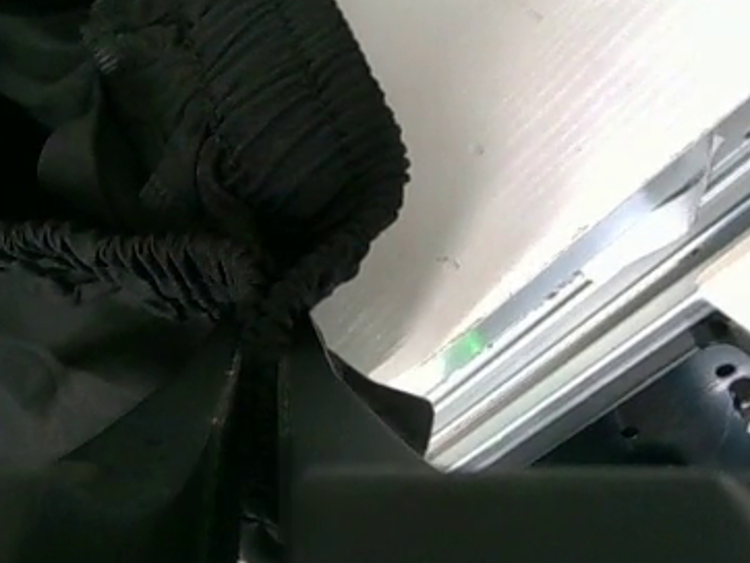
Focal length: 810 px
i need the depth for the elastic waistband at pixel [303, 92]
(Unit: cm) Answer in a sentence.

It's roughly 16.6 centimetres from the lens.

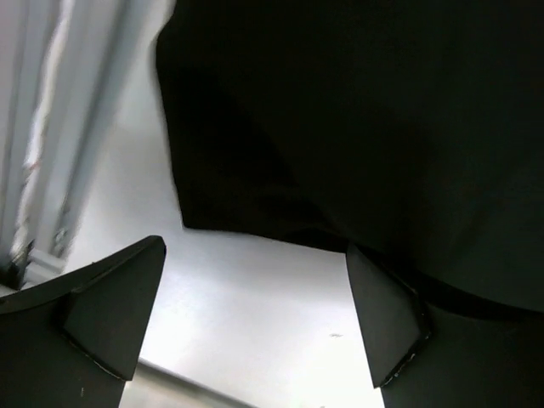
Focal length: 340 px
i need the depth for the trousers at pixel [356, 110]
(Unit: cm) Answer in a sentence.

It's roughly 11.1 centimetres from the lens.

